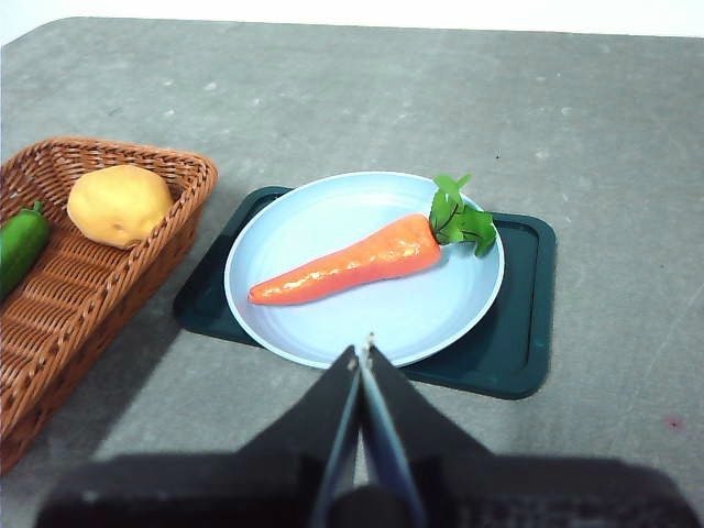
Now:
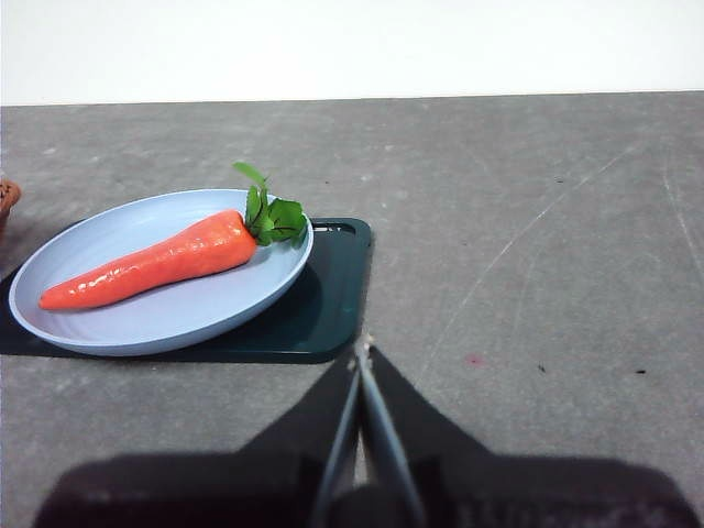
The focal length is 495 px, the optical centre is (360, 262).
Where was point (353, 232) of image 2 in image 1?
[536, 237]
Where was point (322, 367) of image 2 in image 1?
[514, 405]
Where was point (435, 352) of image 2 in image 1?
[631, 406]
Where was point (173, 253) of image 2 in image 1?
[366, 260]
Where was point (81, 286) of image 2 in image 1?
[286, 285]
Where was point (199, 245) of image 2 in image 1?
[390, 254]
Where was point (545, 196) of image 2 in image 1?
out of view
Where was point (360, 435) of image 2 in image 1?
on the gripper
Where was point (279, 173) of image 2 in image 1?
[444, 139]
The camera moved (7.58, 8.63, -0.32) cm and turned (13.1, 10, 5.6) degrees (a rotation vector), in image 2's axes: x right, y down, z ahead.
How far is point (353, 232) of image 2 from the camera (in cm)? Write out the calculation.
In image 1: (536, 237)
Lens distortion: small
Corrected for the turn = (536, 237) rotated by (-13.1, -10, -5.6) degrees = (447, 337)
Shift in y = 337 - 232 = 105 px
Pixels from centre = 337 - 262 = 75 px
Depth = (focal length * move down - pixels from centre * move ahead) / shift = (495 * 8.63 - 75 * (-0.32)) / 105 = (4271.85 - (-24)) / 105 = 4295.85 / 105 = 40.9 cm
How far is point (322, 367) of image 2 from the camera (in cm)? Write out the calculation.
In image 1: (514, 405)
Lens distortion: small
Corrected for the turn = (514, 405) rotated by (-13.1, -10, -5.6) degrees = (452, 516)
Shift in y = 516 - 367 = 149 px
Pixels from centre = 516 - 262 = 254 px
Depth = (focal length * move down - pixels from centre * move ahead) / shift = (495 * 8.63 - 254 * (-0.32)) / 149 = (4271.85 - (-81.28)) / 149 = 4353.13 / 149 = 29.2 cm
